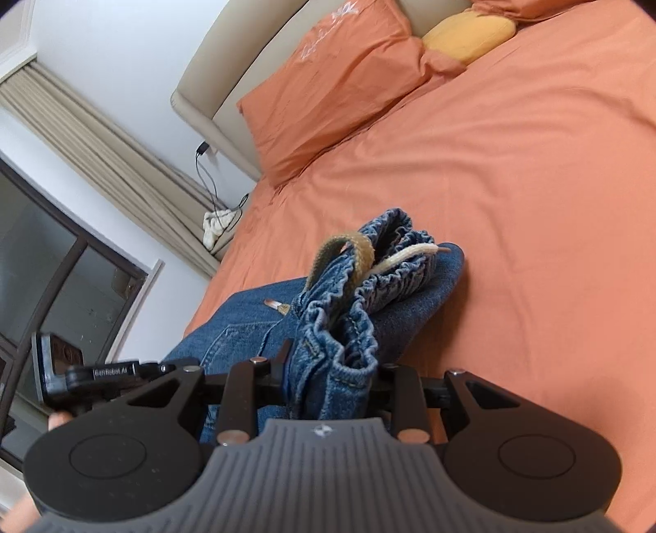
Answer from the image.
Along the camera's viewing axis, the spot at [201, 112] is 1175 millimeters out.
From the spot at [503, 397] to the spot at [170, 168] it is 1992 millimeters.
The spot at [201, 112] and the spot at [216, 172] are 420 millimeters apart.
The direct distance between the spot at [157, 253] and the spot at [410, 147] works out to 1614 millimeters.
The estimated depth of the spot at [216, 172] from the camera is 1556 millimeters.
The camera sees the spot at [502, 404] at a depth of 70 millimeters.
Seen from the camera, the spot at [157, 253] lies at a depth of 1606 millimeters.
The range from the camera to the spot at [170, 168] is 1628 millimeters.
